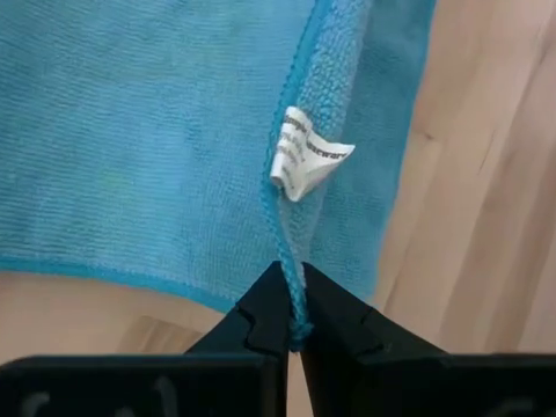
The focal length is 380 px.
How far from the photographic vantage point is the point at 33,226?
13.5 cm

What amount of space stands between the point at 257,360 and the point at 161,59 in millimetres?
148

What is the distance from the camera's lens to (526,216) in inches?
10.23

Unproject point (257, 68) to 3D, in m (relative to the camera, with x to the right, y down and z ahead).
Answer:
(-0.009, -0.061, 0.165)

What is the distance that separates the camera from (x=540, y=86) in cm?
25.7

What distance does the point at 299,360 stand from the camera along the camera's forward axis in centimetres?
19.3

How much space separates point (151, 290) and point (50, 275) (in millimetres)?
40

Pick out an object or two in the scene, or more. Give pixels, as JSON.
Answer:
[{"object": "white label", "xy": [305, 153]}]

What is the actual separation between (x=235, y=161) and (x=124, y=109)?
0.050 meters

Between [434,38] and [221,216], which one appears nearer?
[221,216]

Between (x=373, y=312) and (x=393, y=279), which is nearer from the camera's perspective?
(x=373, y=312)

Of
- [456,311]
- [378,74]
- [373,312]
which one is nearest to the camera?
[373,312]

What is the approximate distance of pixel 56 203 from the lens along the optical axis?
0.138 m

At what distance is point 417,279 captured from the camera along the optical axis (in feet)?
0.731

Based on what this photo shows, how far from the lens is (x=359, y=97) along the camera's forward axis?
0.189m

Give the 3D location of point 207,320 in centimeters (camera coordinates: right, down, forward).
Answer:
(-3.3, 5.2, 17.1)

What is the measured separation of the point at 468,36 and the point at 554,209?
0.138m

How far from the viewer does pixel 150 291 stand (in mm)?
159
